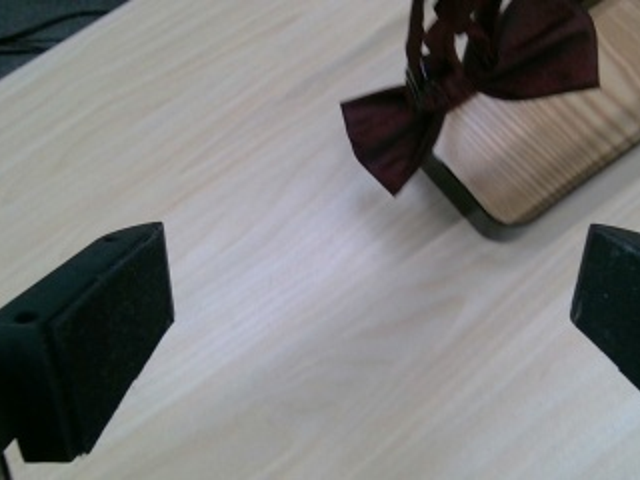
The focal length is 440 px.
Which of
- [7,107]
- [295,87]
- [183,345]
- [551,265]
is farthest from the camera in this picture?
[7,107]

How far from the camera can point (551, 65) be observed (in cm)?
19.6

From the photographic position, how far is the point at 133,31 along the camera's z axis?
0.364 metres

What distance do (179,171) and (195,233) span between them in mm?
50

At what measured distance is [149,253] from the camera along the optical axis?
8.8cm

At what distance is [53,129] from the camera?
34.2 cm

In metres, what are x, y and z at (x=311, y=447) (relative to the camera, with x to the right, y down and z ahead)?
(-0.005, 0.113, 0.238)

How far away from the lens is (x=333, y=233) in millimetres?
277

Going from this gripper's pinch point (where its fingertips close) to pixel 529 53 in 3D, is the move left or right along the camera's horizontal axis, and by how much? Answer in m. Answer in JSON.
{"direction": "right", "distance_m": 0.081}

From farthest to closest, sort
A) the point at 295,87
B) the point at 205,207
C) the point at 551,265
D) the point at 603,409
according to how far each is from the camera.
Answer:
the point at 295,87
the point at 205,207
the point at 551,265
the point at 603,409

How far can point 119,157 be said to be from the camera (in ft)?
1.062

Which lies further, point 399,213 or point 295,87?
point 295,87

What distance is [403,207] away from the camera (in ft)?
0.901

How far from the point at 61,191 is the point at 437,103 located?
27.0 cm

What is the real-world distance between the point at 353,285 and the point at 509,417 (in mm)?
112

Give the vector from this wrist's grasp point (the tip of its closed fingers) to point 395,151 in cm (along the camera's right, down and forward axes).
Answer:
(2.6, -5.1, 12.7)

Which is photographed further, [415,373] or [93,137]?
[93,137]

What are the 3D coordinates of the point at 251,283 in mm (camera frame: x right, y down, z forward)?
(-43, 27, 275)

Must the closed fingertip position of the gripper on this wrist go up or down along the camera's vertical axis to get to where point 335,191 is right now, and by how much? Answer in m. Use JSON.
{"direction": "up", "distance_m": 0.034}

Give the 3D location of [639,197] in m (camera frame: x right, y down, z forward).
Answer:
(0.194, -0.026, 0.252)

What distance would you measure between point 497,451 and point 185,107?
12.00 inches

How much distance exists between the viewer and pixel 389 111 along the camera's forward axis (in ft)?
0.783

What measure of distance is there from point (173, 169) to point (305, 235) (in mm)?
111

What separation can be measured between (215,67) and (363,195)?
0.526ft

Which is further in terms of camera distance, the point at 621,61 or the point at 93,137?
the point at 93,137

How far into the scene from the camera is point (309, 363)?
25.3cm

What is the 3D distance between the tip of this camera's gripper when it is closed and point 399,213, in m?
0.167
